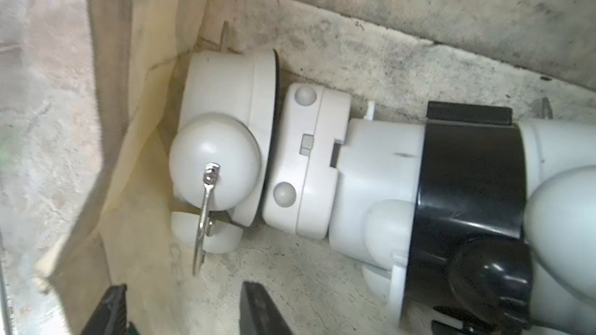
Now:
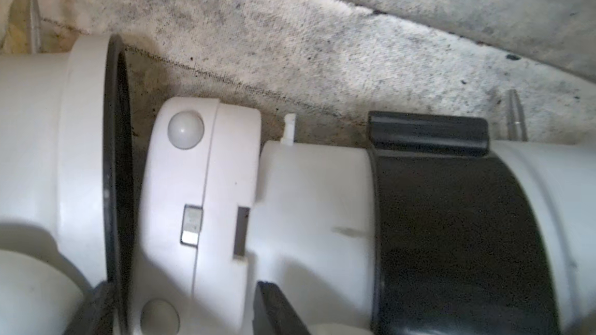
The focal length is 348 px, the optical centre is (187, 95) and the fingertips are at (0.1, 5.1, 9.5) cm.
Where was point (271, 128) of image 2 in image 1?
[357, 111]
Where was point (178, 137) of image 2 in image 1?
[301, 98]
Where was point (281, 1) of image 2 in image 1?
[366, 34]
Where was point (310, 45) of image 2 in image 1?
[387, 64]
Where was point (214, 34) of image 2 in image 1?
[318, 54]
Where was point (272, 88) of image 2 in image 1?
[357, 92]
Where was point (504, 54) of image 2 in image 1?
[537, 75]
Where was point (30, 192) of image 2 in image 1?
[237, 104]
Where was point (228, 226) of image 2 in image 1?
[328, 149]
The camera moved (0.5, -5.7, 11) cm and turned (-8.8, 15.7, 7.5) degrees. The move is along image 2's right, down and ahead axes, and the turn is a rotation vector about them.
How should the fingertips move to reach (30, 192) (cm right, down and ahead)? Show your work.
In image 1: (237, 104)
Lens distortion: small
Without the rotation = (237, 104) rotated by (8.8, -15.7, -7.5) degrees = (138, 50)
Parallax in y = 50 - 192 = -142 px
Pixels from centre = 50 - 95 = -45 px
Depth = (focal length * move down - pixels from centre * move ahead) / parallax = (348 * (-5.7) - (-45) * 11) / (-142) = (-1983.6 - (-495)) / (-142) = -1488.6 / (-142) = 10.5 cm
Right of the camera ~ -4.7 cm
Down from the camera ~ 2.7 cm
Offset = (right, down, depth) - fingertips = (-4.7, 2.7, 10.5) - (0.1, 5.1, 9.5) = (-4.8, -2.4, 1.0) cm
Would the fingertips close on that exact spot? no
